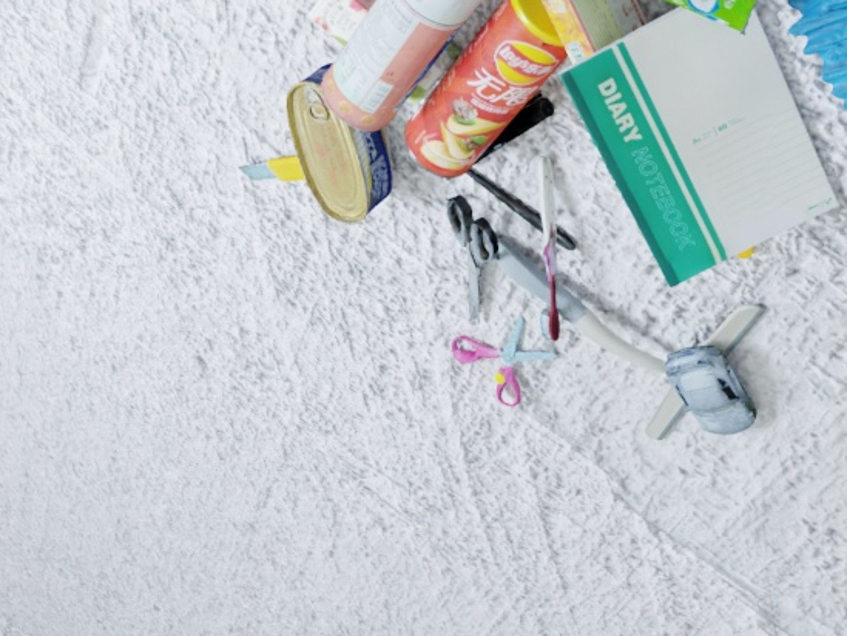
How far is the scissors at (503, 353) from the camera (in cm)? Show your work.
Edge pixels: (456, 336), (522, 401)
Physical size across the view: about 9.3 cm
Size in pixels = sqrt((522 - 456)^2 + (401 - 336)^2) = 93 px
Focal length: about 1420 px
Depth = focal length * physical size / size in pixels = 1420 * 9.3 / 93 = 142.0 cm
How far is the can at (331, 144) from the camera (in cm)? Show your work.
Edge pixels: (296, 85), (376, 206)
Physical size across the view: about 13.5 cm
Size in pixels = sqrt((376 - 296)^2 + (206 - 85)^2) = 145 px
Depth = focal length * physical size / size in pixels = 1420 * 13.5 / 145 = 132.2 cm
